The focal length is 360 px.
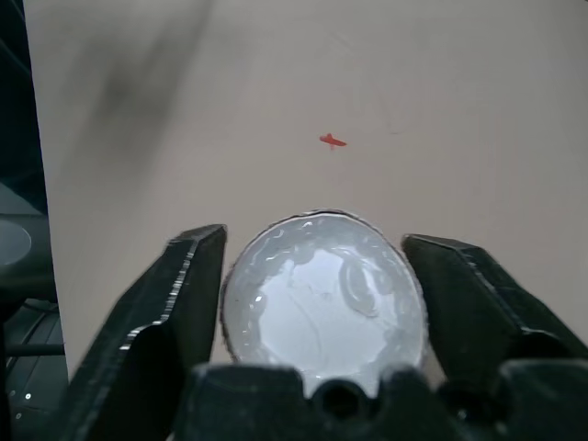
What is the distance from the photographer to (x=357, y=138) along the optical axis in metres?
0.21

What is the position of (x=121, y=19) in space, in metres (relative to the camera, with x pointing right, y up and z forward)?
(-0.132, 0.156, 0.281)

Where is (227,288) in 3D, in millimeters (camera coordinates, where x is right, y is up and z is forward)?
(-16, -18, 95)

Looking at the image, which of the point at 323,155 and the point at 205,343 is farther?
the point at 323,155

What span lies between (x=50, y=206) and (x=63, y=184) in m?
0.01

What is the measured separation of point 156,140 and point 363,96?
0.13m

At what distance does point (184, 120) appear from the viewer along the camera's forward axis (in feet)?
0.75

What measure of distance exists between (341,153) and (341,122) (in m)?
0.02

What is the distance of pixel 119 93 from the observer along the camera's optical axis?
24.2 cm

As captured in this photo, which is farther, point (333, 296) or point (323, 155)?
point (323, 155)

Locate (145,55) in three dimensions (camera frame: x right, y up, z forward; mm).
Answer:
(-104, 118, 260)

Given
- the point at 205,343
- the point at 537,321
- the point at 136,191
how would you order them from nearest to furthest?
1. the point at 537,321
2. the point at 205,343
3. the point at 136,191

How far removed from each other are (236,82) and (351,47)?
83 mm

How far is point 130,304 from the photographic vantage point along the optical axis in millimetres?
62

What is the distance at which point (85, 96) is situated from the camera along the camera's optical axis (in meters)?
0.24

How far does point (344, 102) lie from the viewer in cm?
22.6

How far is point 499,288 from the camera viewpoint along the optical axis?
68mm

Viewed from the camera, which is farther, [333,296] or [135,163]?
[135,163]

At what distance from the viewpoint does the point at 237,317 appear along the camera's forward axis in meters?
0.09

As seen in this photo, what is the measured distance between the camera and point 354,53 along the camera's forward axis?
9.74 inches

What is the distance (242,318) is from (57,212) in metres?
0.16

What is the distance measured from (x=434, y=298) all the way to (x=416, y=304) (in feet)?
0.03

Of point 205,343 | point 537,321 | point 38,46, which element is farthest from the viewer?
point 38,46
